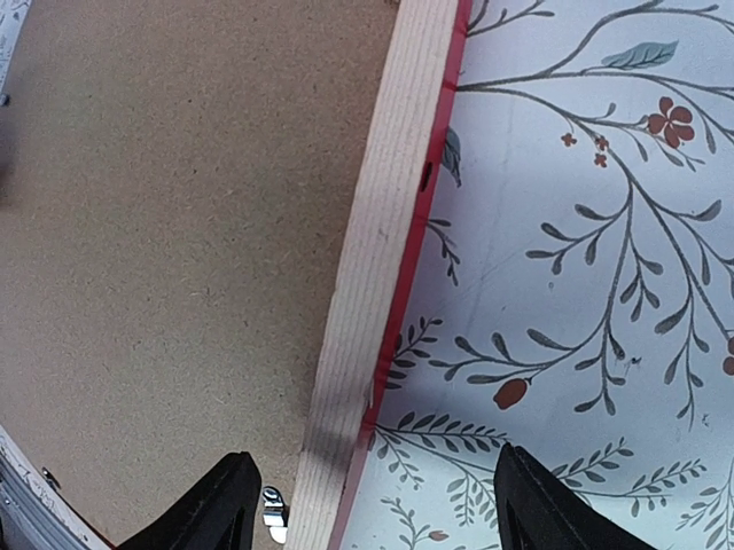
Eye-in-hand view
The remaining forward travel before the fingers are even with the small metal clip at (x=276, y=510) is 1.3 centimeters.
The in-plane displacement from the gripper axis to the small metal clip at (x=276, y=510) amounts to 3.5 centimeters left and 4.5 centimeters down.
